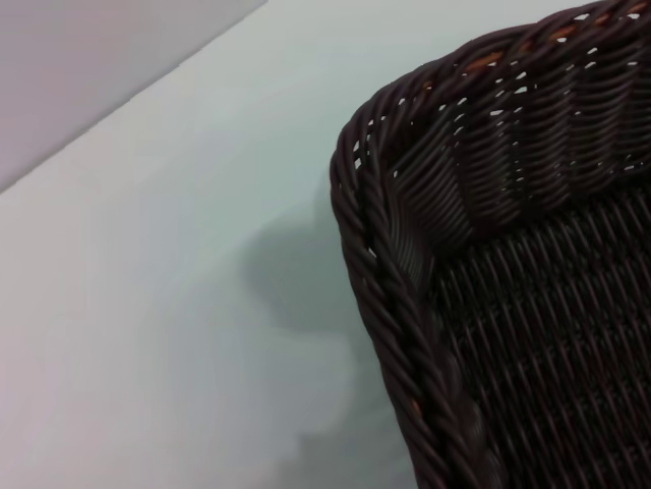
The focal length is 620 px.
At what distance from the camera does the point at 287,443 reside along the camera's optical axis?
336 millimetres

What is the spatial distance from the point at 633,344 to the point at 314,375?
0.164 m

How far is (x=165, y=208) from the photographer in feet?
1.310

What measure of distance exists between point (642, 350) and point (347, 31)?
0.865 feet

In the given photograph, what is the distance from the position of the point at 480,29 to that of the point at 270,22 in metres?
0.142

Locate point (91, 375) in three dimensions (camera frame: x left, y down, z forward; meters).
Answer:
(0.134, 0.076, 0.369)

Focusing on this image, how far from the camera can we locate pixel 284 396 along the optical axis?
0.346 metres

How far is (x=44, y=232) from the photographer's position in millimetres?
410

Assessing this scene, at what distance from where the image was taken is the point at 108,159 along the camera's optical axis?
0.419 metres

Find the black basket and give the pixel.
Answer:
(406, 306)

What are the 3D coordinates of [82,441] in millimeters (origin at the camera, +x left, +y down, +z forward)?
(134, 110, 355)

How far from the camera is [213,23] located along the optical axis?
0.424m

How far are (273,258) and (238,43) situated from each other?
160 millimetres

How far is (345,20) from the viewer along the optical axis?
1.373 ft

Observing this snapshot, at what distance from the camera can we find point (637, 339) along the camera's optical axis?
31.2 cm
